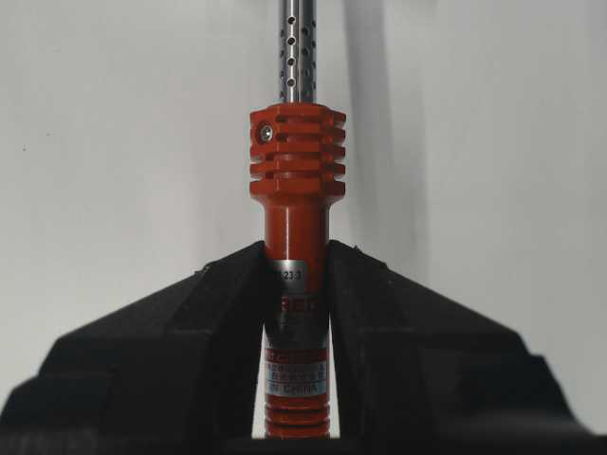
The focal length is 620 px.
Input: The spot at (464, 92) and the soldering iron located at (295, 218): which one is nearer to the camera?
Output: The soldering iron located at (295, 218).
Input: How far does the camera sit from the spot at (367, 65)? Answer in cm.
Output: I'd say 20.0cm.
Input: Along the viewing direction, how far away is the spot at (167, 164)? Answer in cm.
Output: I'd say 19.7cm.
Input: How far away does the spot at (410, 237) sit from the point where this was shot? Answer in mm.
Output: 208mm, roughly.
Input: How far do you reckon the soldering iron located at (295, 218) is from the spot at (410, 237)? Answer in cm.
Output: Approximately 6.9cm.
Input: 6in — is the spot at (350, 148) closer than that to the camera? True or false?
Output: False
